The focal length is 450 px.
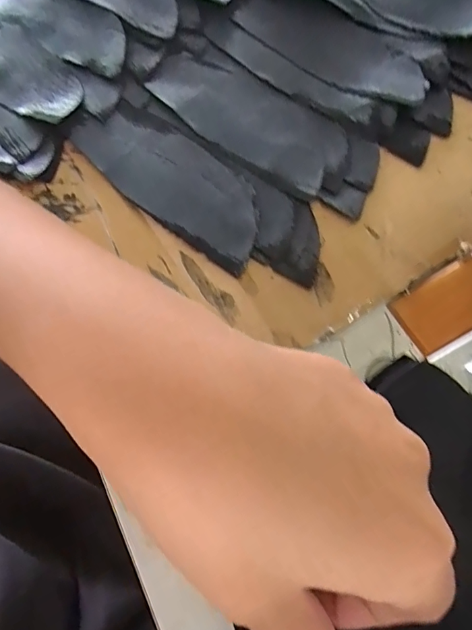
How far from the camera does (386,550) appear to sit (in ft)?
0.334

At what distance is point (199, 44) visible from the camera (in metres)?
0.286

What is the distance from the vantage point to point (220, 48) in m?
0.281

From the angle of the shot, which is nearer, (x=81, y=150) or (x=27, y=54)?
(x=81, y=150)

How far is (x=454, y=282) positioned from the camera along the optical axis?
21.5cm

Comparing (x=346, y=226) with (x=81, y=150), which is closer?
(x=346, y=226)

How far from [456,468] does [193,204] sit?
0.168 metres

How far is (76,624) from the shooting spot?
303 millimetres

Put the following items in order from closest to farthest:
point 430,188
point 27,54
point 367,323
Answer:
point 367,323, point 430,188, point 27,54

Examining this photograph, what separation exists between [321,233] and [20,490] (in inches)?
12.16

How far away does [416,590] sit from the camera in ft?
0.343

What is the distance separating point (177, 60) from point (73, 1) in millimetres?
87

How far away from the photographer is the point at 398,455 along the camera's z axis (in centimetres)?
11.5

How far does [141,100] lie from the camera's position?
266 millimetres

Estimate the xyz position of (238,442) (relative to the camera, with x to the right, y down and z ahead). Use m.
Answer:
(0.001, 0.030, 0.107)

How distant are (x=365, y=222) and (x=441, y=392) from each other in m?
0.094

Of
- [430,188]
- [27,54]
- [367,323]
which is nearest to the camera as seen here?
[367,323]

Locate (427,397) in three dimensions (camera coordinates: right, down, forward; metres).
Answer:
(0.075, 0.032, 0.178)

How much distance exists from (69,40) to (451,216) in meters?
0.254

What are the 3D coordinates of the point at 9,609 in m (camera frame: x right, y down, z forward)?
(-0.139, 0.180, 0.278)

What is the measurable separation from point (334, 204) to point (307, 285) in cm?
4.7

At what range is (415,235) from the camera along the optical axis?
227mm
